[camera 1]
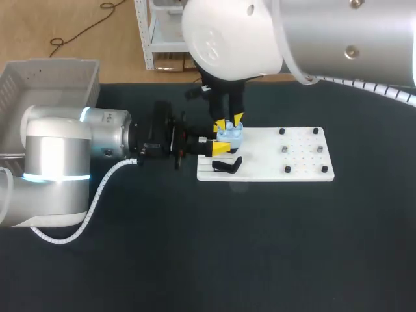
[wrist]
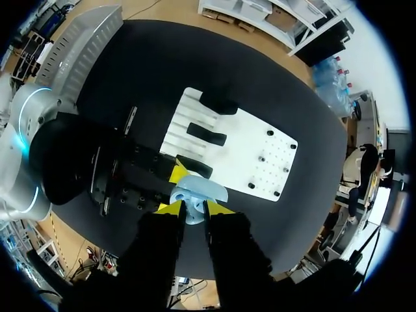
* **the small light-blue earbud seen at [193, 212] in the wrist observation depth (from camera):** 5 inches
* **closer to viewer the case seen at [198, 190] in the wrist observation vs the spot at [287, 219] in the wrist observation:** the case seen at [198, 190] in the wrist observation
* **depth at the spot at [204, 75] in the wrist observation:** 10 inches
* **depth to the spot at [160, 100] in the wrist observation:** 10 inches
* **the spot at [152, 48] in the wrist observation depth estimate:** 9 inches
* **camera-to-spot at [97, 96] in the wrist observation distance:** 9 inches
